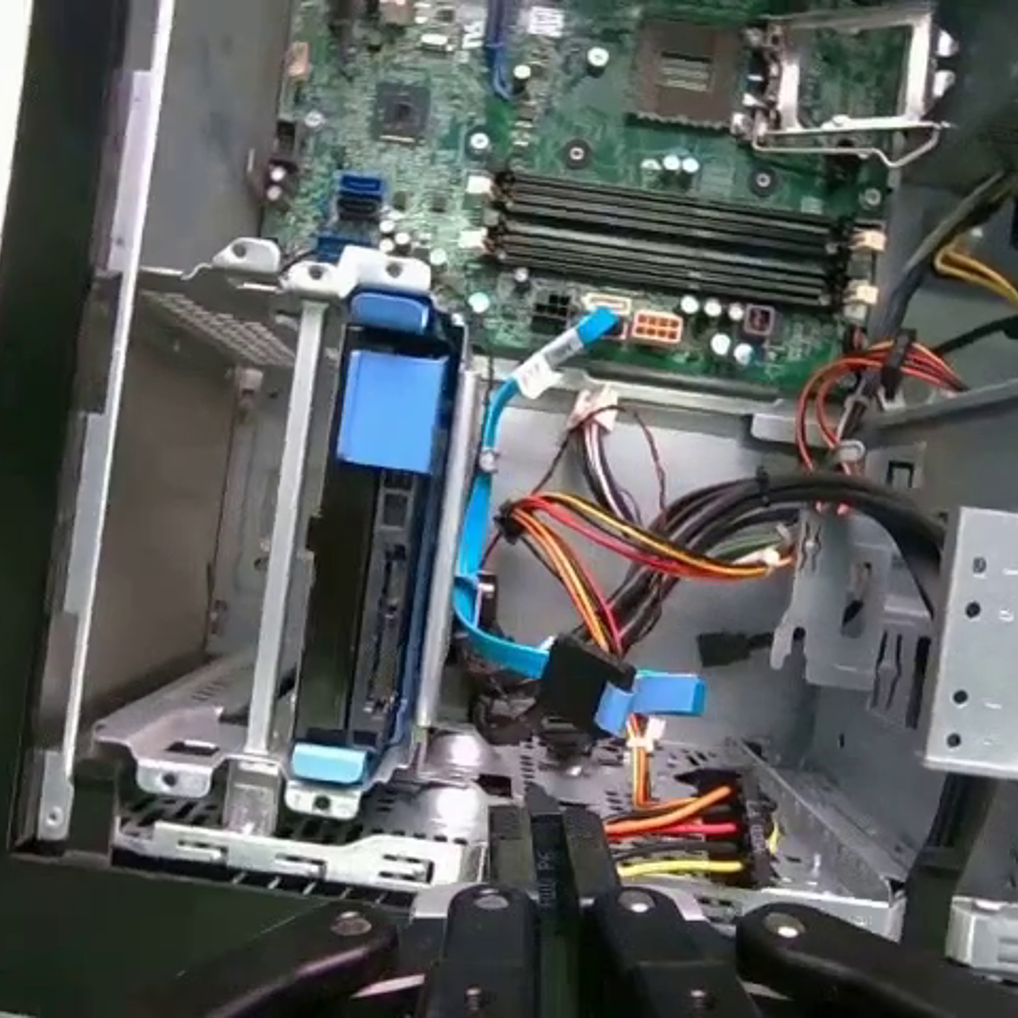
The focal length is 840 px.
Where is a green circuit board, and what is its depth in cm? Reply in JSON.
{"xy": [393, 96], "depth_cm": 33.1}
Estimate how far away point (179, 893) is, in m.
0.180
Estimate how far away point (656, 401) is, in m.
0.343
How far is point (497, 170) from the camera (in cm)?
33.2
